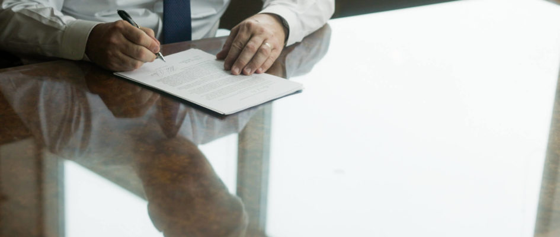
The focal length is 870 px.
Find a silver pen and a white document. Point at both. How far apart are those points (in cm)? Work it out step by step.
Silver pen: at (133, 23), depth ≈ 160.0 cm
White document: at (210, 83), depth ≈ 150.7 cm
Difference in the image plane ≈ 18.9 cm
Depth difference = 160.0 - 150.7 = 9.3 cm
Straight-line distance = √(difference in the image plane² + depth difference²) = √(18.9² + 9.3²) = 21.1 cm
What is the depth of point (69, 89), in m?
1.46
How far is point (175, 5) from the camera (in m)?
1.86
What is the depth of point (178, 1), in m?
1.86
